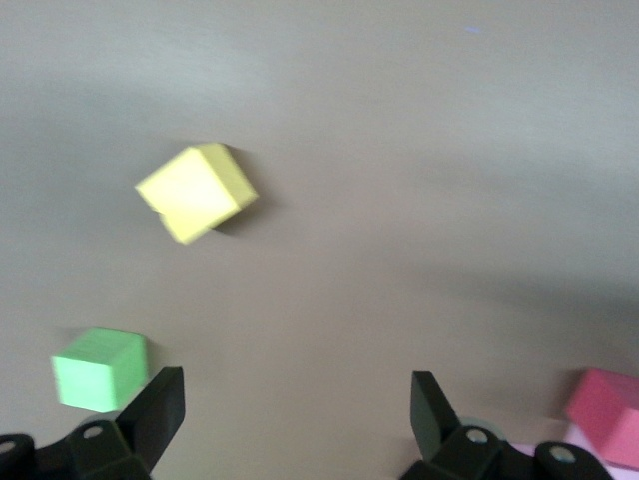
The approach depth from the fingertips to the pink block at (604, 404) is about 19.2 cm.
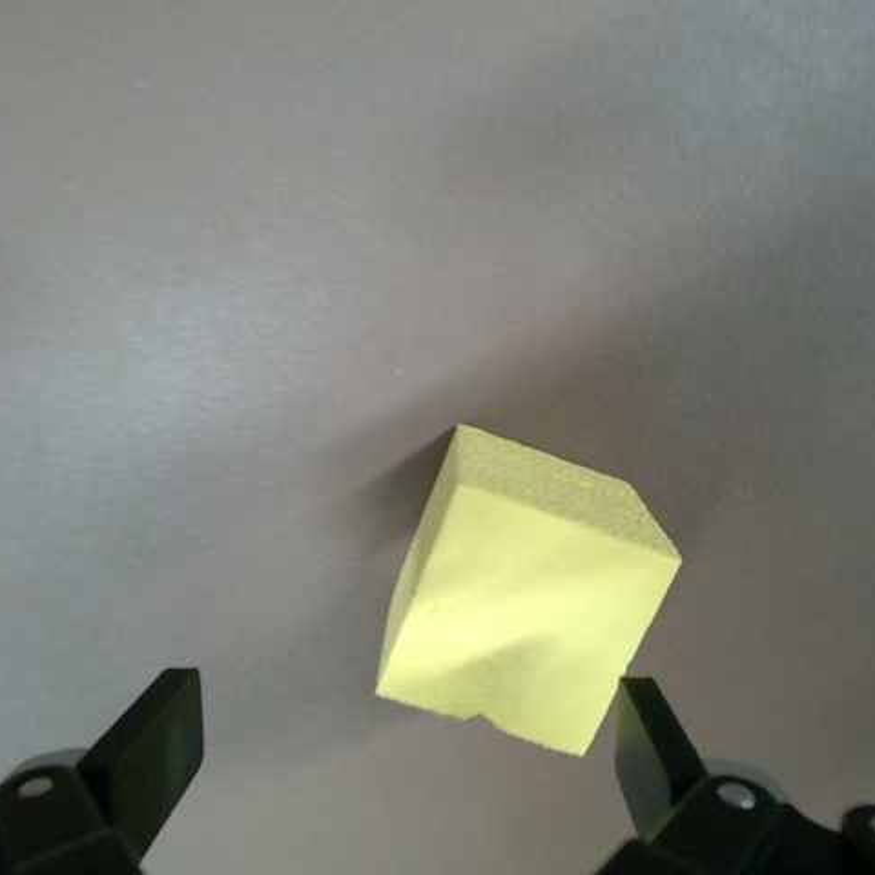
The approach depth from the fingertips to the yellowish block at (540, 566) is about 1.2 cm.
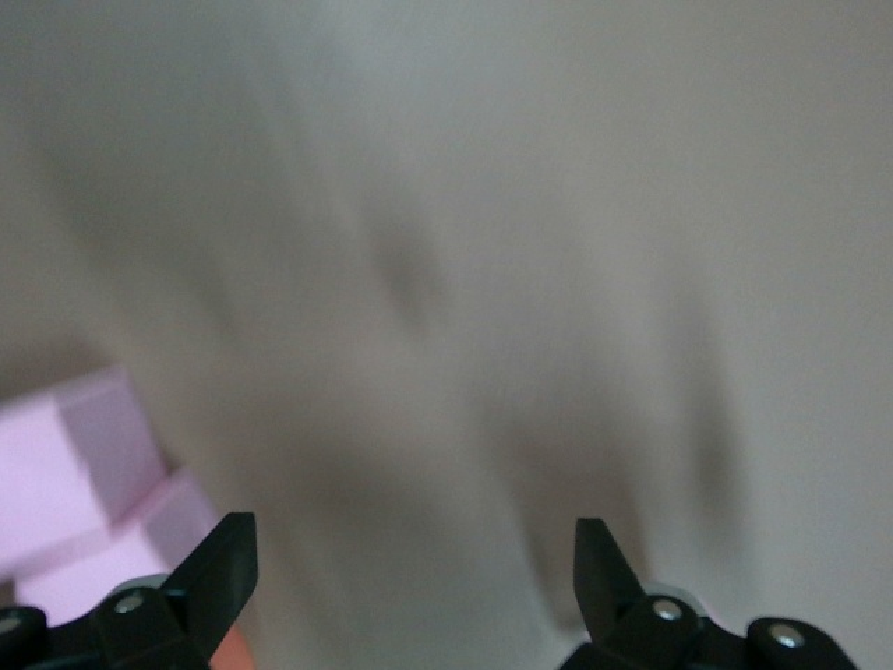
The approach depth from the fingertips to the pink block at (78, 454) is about 6.1 cm.
